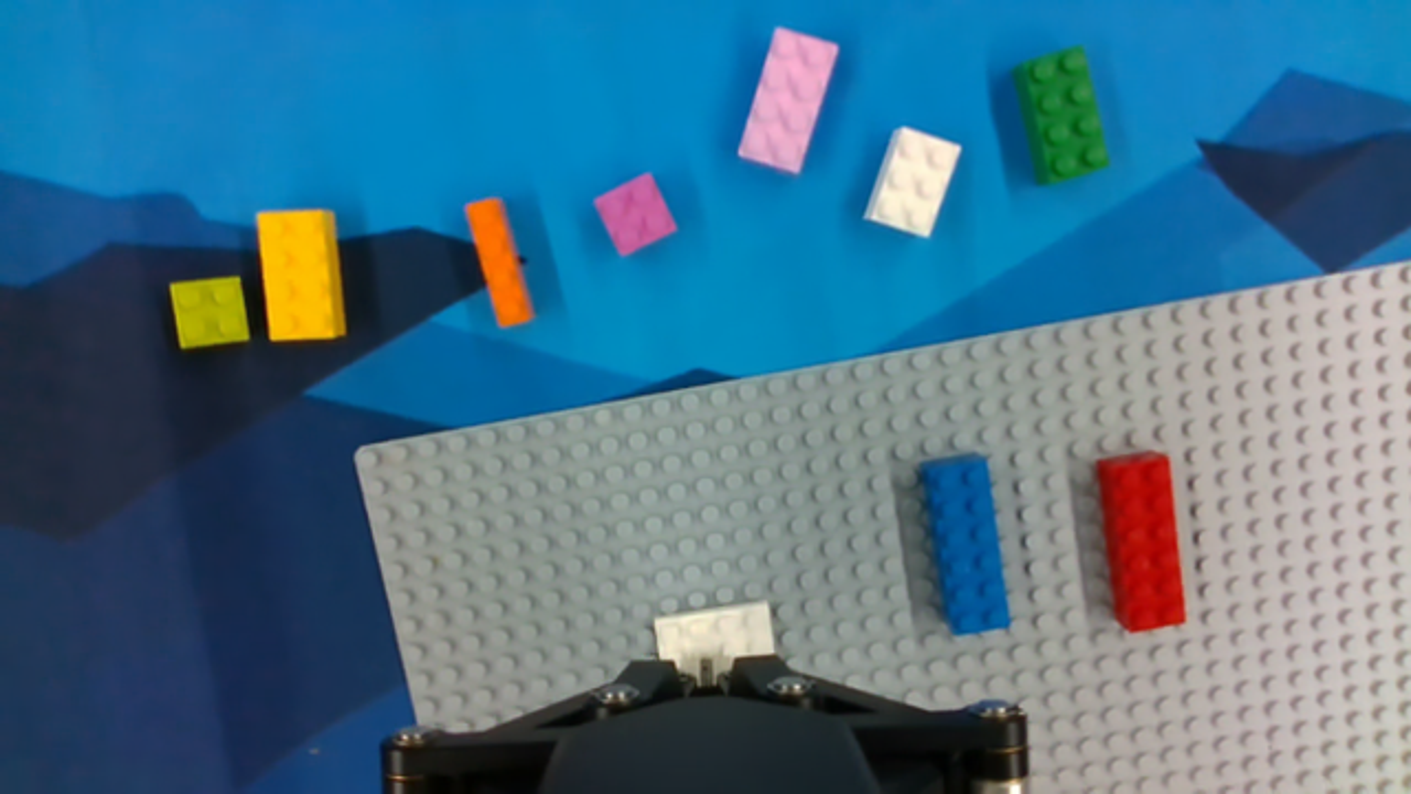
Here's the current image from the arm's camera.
From the camera's view, the space between the small red Lego block at pixel x=1134, y=475 and the grey studded baseplate lies on which side of the grey studded baseplate, right or left?
Answer:
Right.
Which way should a virtual pan shift the view, left or right, so that the green brick at pixel x=1065, y=142 drifts toward the edge?
Answer:
Left.
If the green brick at pixel x=1065, y=142 had been mistakenly moved to exactly where the grey studded baseplate is, which way would it need to go back in the image, right or left?
Answer:
Right.
Using the usual image convention with the origin at the top-left corner, which has a greater row index: the green brick at pixel x=1065, y=142 or the small red Lego block at pixel x=1134, y=475?
Answer:
The small red Lego block.
